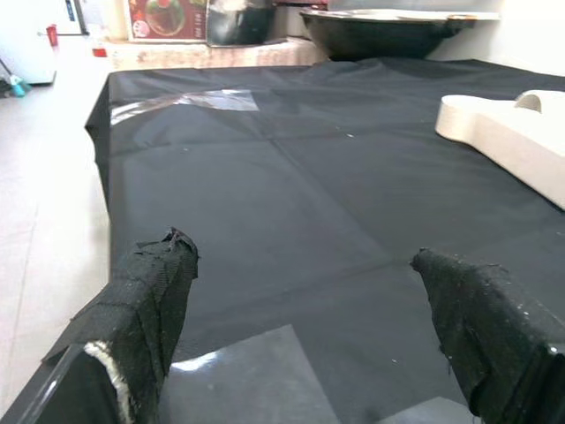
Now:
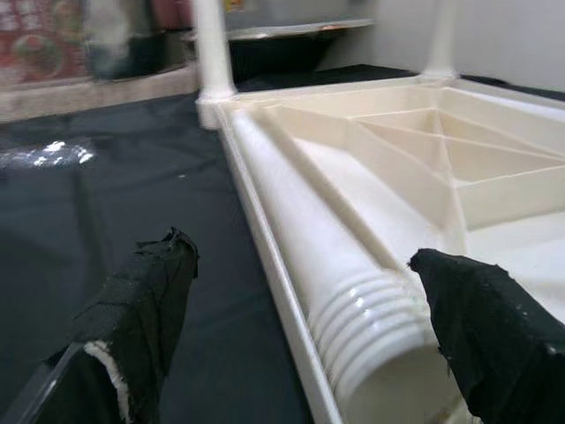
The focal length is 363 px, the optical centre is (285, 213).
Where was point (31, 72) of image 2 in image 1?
[155, 29]
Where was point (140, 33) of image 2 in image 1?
[254, 3]
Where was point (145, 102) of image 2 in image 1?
[274, 67]
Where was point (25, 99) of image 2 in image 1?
[148, 53]
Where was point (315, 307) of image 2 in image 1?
out of view
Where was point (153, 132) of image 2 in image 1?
[303, 95]
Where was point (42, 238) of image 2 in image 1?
[262, 167]
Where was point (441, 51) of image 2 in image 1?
out of view
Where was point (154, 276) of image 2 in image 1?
on the gripper
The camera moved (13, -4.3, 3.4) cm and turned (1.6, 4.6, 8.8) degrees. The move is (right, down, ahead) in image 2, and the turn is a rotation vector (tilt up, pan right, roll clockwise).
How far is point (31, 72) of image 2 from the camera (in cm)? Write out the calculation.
Same point in image 1: (155, 29)
Lens distortion: small
With the camera's turn undone = (155, 29) rotated by (-1.6, -4.6, -8.8) degrees = (96, 60)
Parallax in x = 96 - 31 = 65 px
Pixels from centre = 96 - 285 = -189 px
Depth = (focal length × move right - pixels from centre × move ahead) / parallax = (363 × 13 - (-189) × 3.4) / 65 = (4719 - (-642.6)) / 65 = 5361.6 / 65 = 82.5 cm
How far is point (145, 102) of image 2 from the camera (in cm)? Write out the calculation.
Same point in image 1: (274, 67)
Lens distortion: small
With the camera's turn undone = (274, 67) rotated by (-1.6, -4.6, -8.8) degrees = (224, 83)
Parallax in x = 224 - 145 = 79 px
Pixels from centre = 224 - 285 = -61 px
Depth = (focal length × move right - pixels from centre × move ahead) / parallax = (363 × 13 - (-61) × 3.4) / 79 = (4719 - (-207.4)) / 79 = 4926.4 / 79 = 62.4 cm
